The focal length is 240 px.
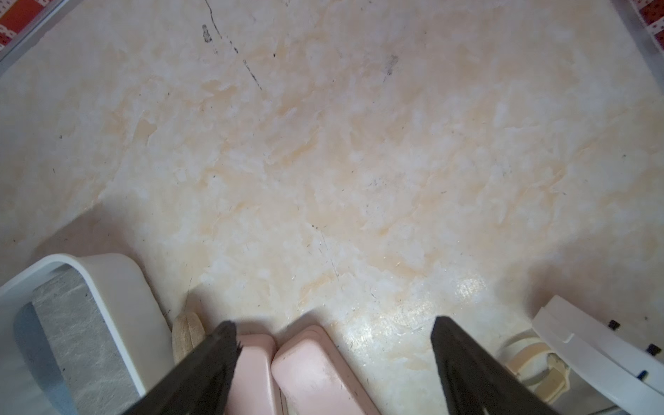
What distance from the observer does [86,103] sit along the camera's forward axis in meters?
0.339

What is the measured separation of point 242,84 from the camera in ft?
0.977

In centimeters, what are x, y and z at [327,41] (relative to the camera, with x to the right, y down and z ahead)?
(-0.5, -18.3, 27.8)

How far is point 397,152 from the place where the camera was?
0.269 metres

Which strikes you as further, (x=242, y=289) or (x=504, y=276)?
(x=242, y=289)

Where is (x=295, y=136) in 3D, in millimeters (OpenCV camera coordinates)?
(-45, -81, 288)

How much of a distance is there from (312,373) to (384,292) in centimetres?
11.5

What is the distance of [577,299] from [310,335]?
11.07 inches

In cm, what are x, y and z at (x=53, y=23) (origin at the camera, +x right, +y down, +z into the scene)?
(-41.5, -25.4, 35.1)

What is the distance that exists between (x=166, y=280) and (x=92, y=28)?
35.0 centimetres

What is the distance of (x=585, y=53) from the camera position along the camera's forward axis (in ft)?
0.773

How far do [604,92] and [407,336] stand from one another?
309 mm

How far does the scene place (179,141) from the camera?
315 mm

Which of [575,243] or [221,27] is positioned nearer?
[575,243]

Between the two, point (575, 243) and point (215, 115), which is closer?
point (575, 243)

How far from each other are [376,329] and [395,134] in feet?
0.692

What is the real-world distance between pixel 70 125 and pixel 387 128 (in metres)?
0.451

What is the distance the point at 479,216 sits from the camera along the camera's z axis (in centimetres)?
25.6

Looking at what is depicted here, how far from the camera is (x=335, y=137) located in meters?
0.280

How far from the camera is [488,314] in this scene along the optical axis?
25.7 centimetres

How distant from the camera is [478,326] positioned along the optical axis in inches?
10.20
